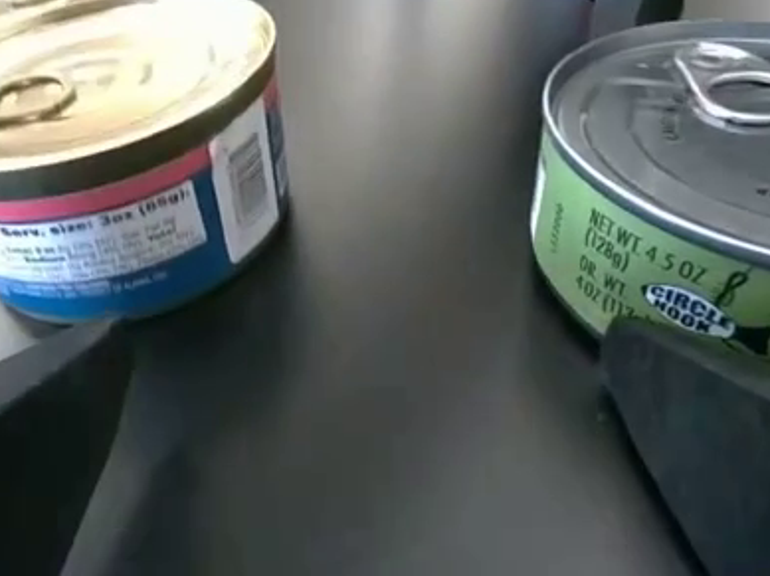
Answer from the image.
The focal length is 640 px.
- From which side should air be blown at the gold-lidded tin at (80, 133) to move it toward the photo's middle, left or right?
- Left
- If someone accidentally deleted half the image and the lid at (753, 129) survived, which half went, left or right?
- Left
